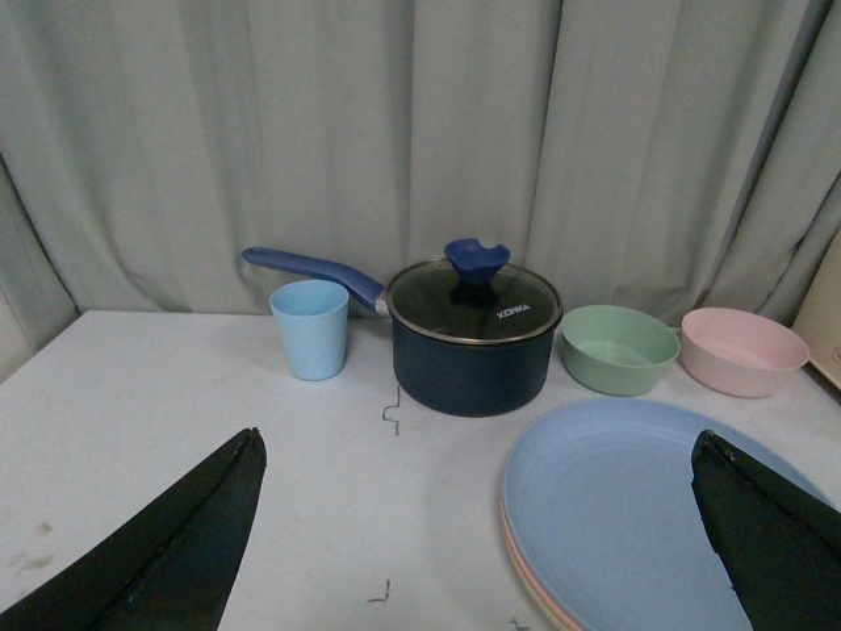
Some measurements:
jaw tips to the light blue plate located at 602,515 forward along the gripper's pointing direction: 188mm
the light blue plate located at 602,515 side-to-side offset relative to the gripper: Right by 127mm
EE vertical move in image to aim at the light blue plate located at 602,515: Down
